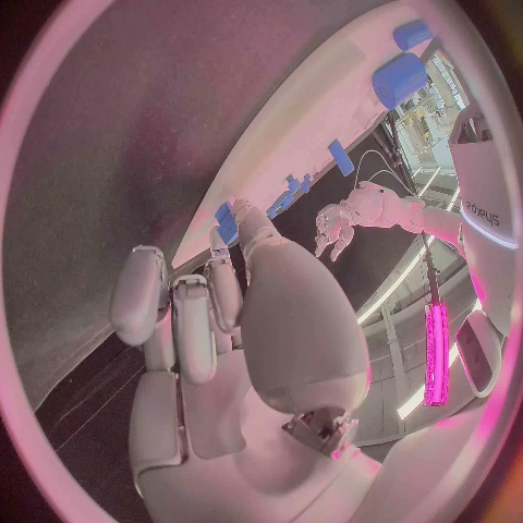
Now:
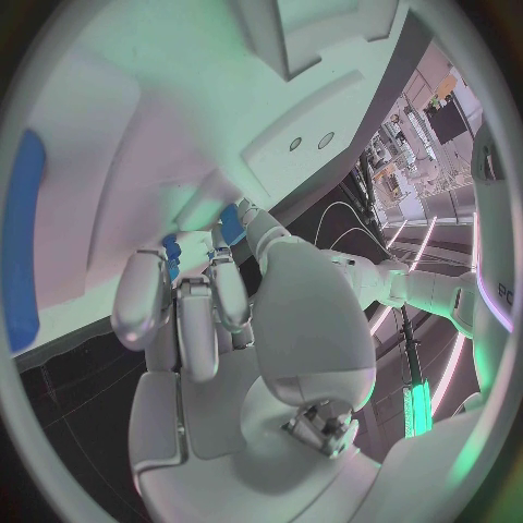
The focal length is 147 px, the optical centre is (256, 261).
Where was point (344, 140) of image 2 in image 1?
[375, 119]
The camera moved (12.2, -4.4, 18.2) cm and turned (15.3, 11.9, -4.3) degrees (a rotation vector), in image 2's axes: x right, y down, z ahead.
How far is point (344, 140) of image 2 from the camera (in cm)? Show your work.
Match in image 1: (375, 119)
Lens distortion: too large to triangulate
Depth by eye ≈ 15.7 cm
